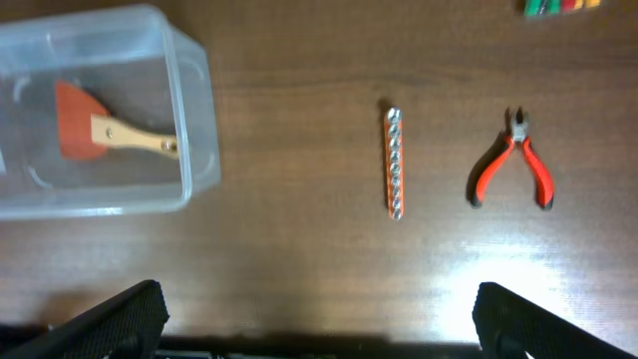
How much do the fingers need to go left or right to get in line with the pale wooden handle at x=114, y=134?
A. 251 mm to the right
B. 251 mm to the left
B. 251 mm to the left

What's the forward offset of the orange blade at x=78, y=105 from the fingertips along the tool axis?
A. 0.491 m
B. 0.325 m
B. 0.325 m

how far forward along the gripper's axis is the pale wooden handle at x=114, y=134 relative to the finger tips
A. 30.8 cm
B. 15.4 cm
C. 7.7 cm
A. 30.8 cm

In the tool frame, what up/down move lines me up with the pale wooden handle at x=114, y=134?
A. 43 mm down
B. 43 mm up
A. 43 mm down

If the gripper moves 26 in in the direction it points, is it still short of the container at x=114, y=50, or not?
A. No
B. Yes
A. No

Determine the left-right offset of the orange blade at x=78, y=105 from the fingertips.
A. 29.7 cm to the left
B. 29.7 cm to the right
A. 29.7 cm to the left

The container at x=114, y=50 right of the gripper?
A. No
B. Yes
A. No

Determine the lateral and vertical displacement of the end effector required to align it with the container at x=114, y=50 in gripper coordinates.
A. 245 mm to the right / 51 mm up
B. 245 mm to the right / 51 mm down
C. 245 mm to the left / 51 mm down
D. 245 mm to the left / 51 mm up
D. 245 mm to the left / 51 mm up

